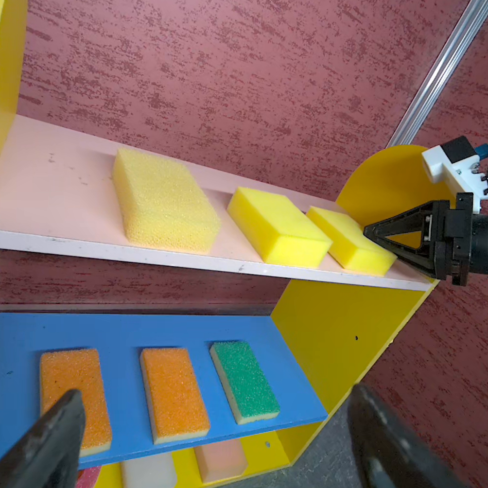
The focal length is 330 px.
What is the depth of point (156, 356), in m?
0.471
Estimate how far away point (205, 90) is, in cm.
58.7
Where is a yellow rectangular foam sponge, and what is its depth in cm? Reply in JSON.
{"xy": [357, 252], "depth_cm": 34.2}
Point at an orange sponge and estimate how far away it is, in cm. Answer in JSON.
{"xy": [178, 416], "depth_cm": 41.0}
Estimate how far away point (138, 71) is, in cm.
52.9
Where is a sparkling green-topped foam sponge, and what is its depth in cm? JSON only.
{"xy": [250, 394], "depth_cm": 48.1}
